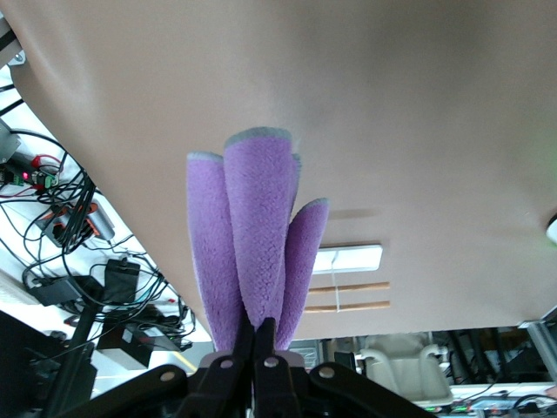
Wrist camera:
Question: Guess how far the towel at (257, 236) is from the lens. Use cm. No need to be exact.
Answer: About 16cm.

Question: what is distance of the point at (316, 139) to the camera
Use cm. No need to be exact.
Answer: About 54cm.

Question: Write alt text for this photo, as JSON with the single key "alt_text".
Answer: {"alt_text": "A folded purple cloth stands upright at the tips of a black robot gripper, in front of a plain beige surface, with tangled black cables at the left."}

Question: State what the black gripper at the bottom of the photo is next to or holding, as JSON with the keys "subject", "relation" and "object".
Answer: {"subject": "black gripper", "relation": "next to", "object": "folded purple cloth"}

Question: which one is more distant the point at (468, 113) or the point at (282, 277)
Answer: The point at (468, 113).

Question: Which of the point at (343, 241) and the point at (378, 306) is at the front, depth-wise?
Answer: The point at (343, 241).

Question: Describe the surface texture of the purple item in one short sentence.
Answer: The purple item has a soft, fuzzy texture.

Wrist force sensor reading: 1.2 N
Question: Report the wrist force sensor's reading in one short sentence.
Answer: The wrist force sensor reads 1.2 N.

